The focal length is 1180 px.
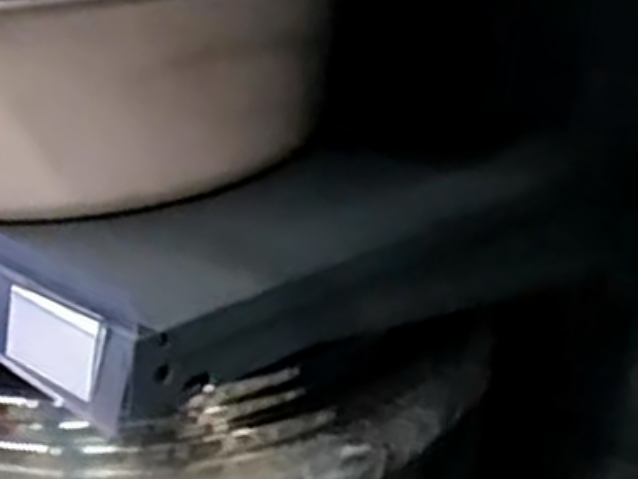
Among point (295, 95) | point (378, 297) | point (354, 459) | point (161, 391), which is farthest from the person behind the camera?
point (295, 95)

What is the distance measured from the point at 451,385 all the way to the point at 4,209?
272 mm

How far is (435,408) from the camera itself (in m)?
0.675

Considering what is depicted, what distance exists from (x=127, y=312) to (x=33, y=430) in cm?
22.3

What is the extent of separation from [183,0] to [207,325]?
0.681 feet

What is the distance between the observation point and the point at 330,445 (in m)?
0.628

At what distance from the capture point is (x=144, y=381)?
0.498m

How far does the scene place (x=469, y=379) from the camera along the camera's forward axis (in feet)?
2.318

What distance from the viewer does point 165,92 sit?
650 millimetres

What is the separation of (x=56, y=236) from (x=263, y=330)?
169 mm

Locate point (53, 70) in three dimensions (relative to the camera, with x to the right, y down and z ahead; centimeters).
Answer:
(-13.8, -8.8, 61.2)

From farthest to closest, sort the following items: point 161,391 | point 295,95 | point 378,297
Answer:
point 295,95 > point 378,297 > point 161,391

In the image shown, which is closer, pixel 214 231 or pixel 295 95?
pixel 214 231

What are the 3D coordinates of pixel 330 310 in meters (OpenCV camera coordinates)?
(0.006, 0.033, 0.559)

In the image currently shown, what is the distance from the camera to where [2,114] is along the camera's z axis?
624 millimetres

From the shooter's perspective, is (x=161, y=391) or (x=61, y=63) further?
(x=61, y=63)

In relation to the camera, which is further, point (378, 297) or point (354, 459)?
point (354, 459)

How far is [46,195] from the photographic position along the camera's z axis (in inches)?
25.62

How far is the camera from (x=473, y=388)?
0.709 meters

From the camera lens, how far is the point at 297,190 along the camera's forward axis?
0.683 meters

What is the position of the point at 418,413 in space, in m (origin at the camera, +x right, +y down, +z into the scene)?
(0.056, 0.098, 0.667)

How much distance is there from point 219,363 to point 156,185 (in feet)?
0.568

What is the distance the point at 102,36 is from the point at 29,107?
54 millimetres
